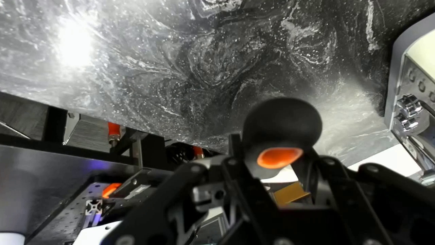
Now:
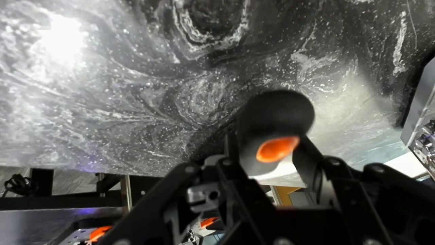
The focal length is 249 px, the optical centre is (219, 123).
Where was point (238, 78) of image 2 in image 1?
[239, 39]
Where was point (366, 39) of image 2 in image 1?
[341, 13]
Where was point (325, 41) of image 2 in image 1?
[307, 12]
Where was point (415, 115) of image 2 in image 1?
[392, 94]
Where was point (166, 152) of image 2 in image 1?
[176, 110]
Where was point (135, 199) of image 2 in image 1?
[145, 160]
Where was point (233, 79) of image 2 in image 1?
[235, 40]
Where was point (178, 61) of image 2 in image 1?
[193, 18]
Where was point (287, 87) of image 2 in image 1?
[279, 53]
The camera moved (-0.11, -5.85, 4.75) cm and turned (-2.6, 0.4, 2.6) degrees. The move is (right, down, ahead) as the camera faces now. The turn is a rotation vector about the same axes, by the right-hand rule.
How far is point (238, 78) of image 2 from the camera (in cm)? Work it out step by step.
Same point in image 1: (239, 39)
Lens distortion: small
Corrected for the turn = (239, 39) rotated by (2.6, -0.4, -2.6) degrees = (233, 25)
Disparity in y = 25 - 78 = -53 px
Pixels from centre = 25 - 123 = -98 px
Depth = (focal length × move down - pixels from centre × move ahead) / disparity = (249 × (-5.85) - (-98) × 4.75) / (-53) = (-1456.65 - (-465.5)) / (-53) = -991.15 / (-53) = 18.7 cm
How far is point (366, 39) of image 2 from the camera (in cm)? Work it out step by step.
Same point in image 1: (341, 13)
Lens distortion: small
Corrected for the turn = (341, 13) rotated by (2.6, -0.4, -2.6) degrees = (336, -6)
Disparity in y = -6 - 39 = -45 px
Pixels from centre = -6 - 123 = -129 px
Depth = (focal length × move down - pixels from centre × move ahead) / disparity = (249 × (-5.85) - (-129) × 4.75) / (-45) = (-1456.65 - (-612.75)) / (-45) = -843.9 / (-45) = 18.8 cm
